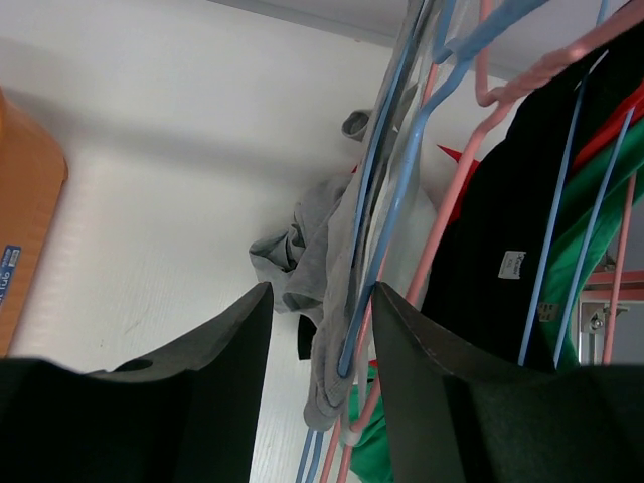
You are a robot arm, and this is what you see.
Operator: what depth is the spot at (253, 318) at
I need it in cm. Digits only.
Robot: 11.3
Operator: What is the Euclidean distance between the spot at (253, 318) and the spot at (579, 269)? I need it in cm. Digits only.
Robot: 23.2
Operator: Is the spot at (254, 254) at less than 80 cm from the camera?
Robot: Yes.
Operator: What's the depth of the spot at (153, 333) in this frame? I need it in cm. Digits only.
Robot: 49.6
Operator: what is distance of the spot at (579, 269) to the camera
I need it in cm. Digits only.
Robot: 25.2
